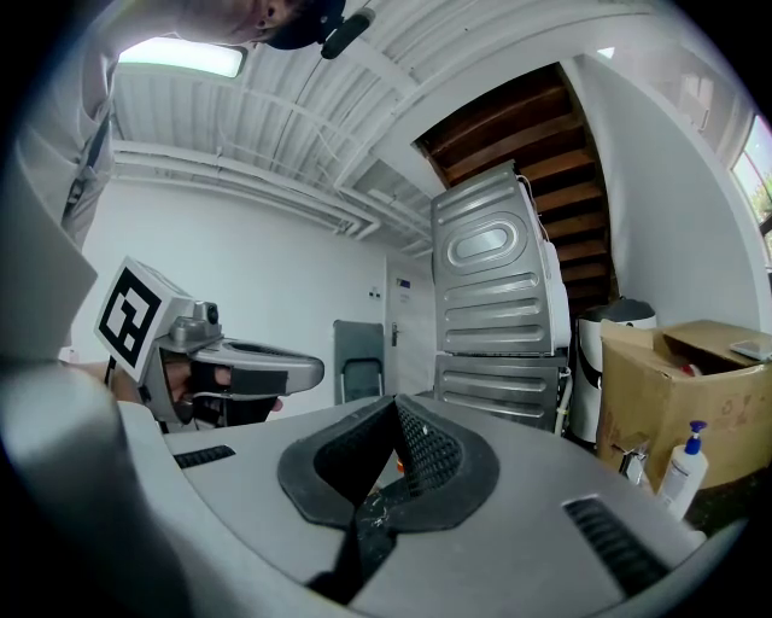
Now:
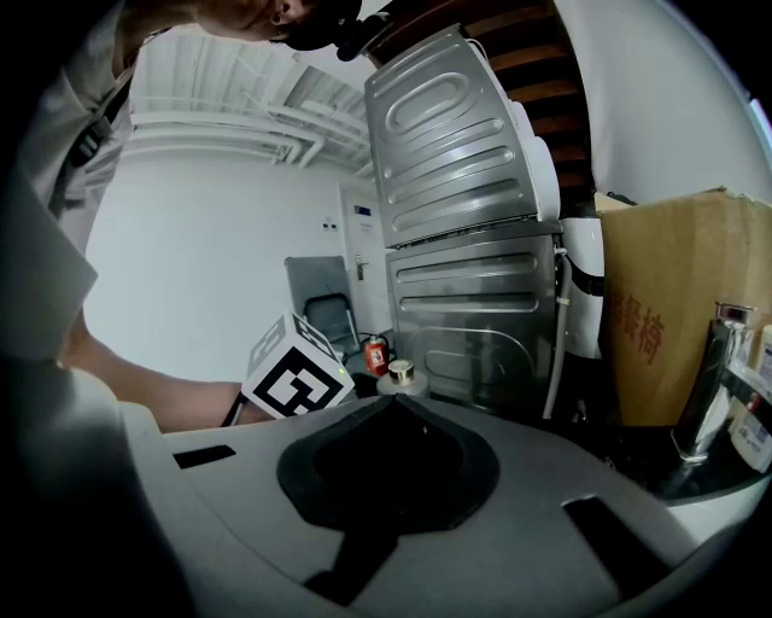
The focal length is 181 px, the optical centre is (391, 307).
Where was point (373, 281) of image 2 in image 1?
[404, 349]
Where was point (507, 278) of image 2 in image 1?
[523, 392]
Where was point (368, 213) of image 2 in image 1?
[408, 285]
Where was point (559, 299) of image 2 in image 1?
[558, 409]
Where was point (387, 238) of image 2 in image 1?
[440, 344]
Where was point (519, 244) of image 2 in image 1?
[534, 371]
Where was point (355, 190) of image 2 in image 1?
[399, 264]
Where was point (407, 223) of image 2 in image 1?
[456, 338]
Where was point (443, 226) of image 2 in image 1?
[483, 347]
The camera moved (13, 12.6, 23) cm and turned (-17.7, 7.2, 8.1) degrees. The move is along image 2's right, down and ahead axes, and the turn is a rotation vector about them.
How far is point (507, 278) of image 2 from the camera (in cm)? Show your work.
Match in image 1: (523, 392)
Lens distortion: too large to triangulate
Depth ≈ 39.3 cm
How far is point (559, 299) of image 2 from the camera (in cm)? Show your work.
Match in image 1: (558, 409)
Lens distortion: too large to triangulate
Depth ≈ 33.0 cm
